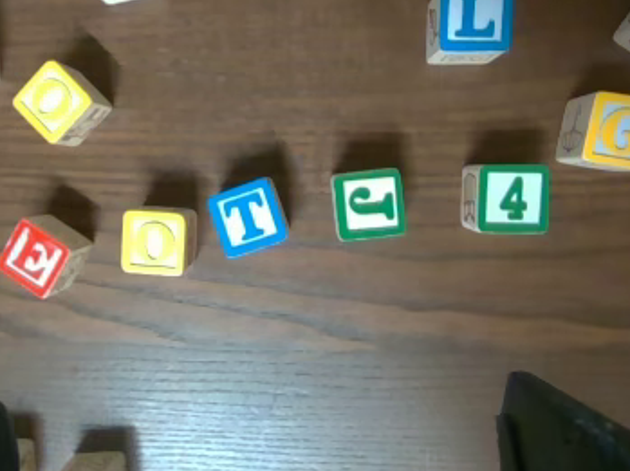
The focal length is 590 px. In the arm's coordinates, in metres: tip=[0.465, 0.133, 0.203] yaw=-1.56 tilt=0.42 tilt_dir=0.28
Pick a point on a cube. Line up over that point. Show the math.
Cube: at (612, 123)
Where the gripper would land: (289, 279)
Error right in the image ≈ 0.139 m
Error up in the image ≈ 0.075 m
Image right, in the arm's axes = (cos(yaw), sin(yaw)) = (cos(-1.56), sin(-1.56)) = (0.011, -1.000)
Image up, in the arm's axes = (-sin(yaw), cos(yaw)) = (1.000, 0.011)
Move = error right * image right + error up * image up = 0.139 * (0.011, -1.000) + 0.075 * (1.000, 0.011) = (0.077, -0.138) m
Goal = tip + move = (0.465, 0.133) + (0.077, -0.138) = (0.542, -0.005) m
Length of the move = sqrt(0.077^2 + (-0.138)^2) = 0.158 m
Lined up already (within 0.02 m)? 0.158 >= 0.02, so no
